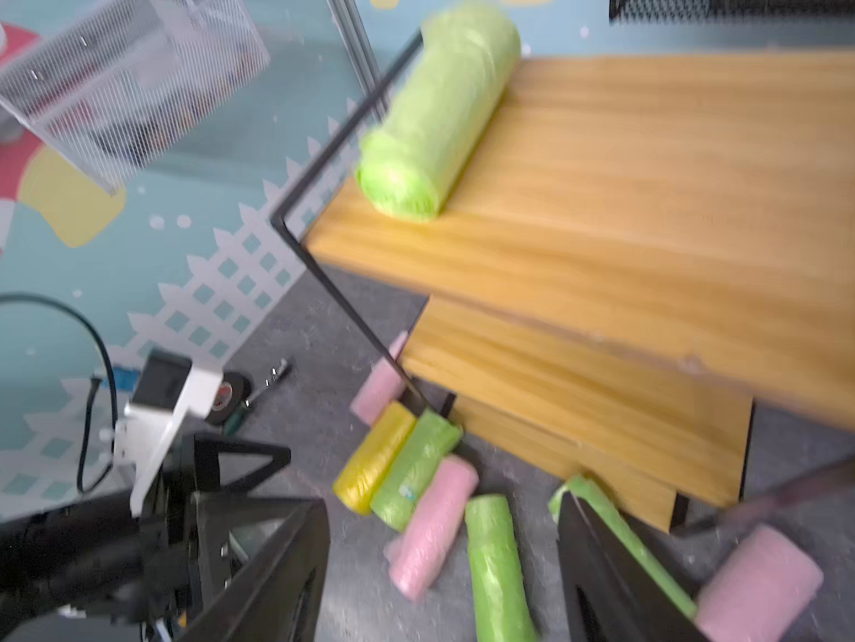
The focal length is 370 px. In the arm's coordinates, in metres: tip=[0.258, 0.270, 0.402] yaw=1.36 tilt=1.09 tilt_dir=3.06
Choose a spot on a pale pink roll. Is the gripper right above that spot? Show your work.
Pale pink roll: pixel (760, 590)
Where the gripper would land: (529, 584)
Offset right in the image: about 0.203 m
Offset up in the image: about -0.006 m
Image right, in the arm's axes = (cos(yaw), sin(yaw)) = (cos(1.36), sin(1.36)) = (0.209, 0.978)
Image up, in the arm's axes = (-sin(yaw), cos(yaw)) = (-0.978, 0.209)
Move = offset right * image right + offset up * image up = 0.203 * (0.209, 0.978) + (-0.006) * (-0.978, 0.209) = (0.048, 0.197) m
Goal = tip + move = (0.258, 0.270) + (0.048, 0.197) = (0.306, 0.467) m
Distance to move = sqrt(0.048^2 + 0.197^2) = 0.203 m
Lined up (within 0.02 m)? 0.203 >= 0.02, so no
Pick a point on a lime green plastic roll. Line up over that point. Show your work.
Lime green plastic roll: pixel (433, 440)
Where the gripper would land: (529, 584)
Offset right in the image: about -0.098 m
Offset up in the image: about 0.141 m
Image right, in the arm's axes = (cos(yaw), sin(yaw)) = (cos(1.36), sin(1.36)) = (0.209, 0.978)
Image up, in the arm's axes = (-sin(yaw), cos(yaw)) = (-0.978, 0.209)
Move = offset right * image right + offset up * image up = -0.098 * (0.209, 0.978) + 0.141 * (-0.978, 0.209) = (-0.158, -0.066) m
Goal = tip + move = (0.258, 0.270) + (-0.158, -0.066) = (0.100, 0.204) m
Distance to move = sqrt((-0.158)^2 + (-0.066)^2) = 0.171 m
Lined up to begin with (within 0.02 m)? 0.171 >= 0.02, so no
